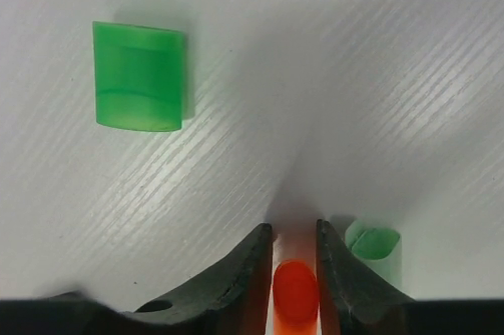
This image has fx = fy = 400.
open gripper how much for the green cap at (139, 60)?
0.026 m
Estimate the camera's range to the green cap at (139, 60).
0.116 m
